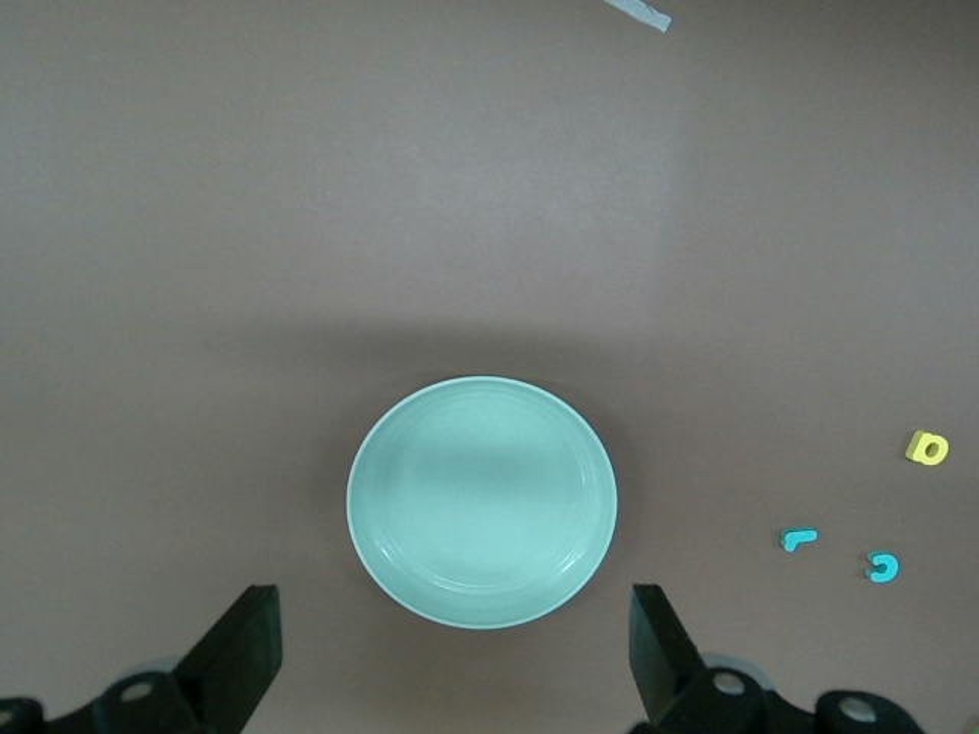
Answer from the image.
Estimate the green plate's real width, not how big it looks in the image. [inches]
Best guess: 7.7 in.
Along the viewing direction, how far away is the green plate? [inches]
Somewhere near 17.9 in.
